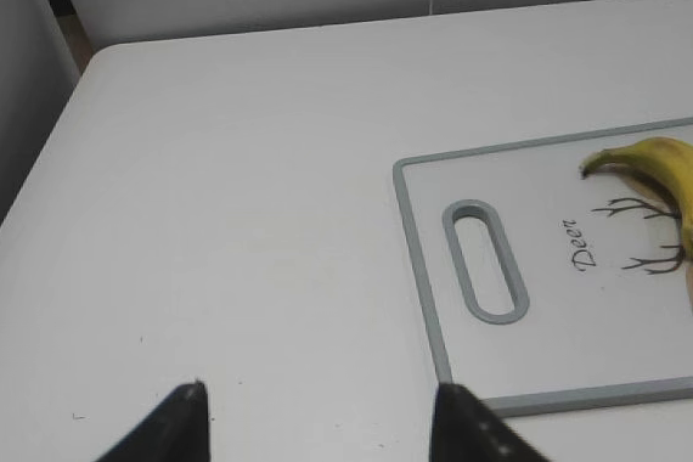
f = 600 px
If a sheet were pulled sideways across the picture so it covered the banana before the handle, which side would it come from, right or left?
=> Right.
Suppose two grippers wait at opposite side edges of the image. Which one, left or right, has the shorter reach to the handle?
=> Right.
